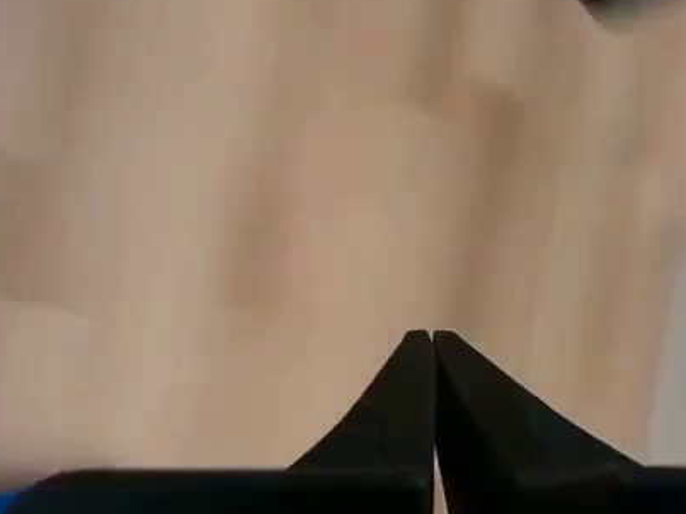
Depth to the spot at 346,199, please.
approximately 33 cm
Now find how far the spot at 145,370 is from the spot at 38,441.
approximately 6 cm
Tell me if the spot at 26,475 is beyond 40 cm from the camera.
no
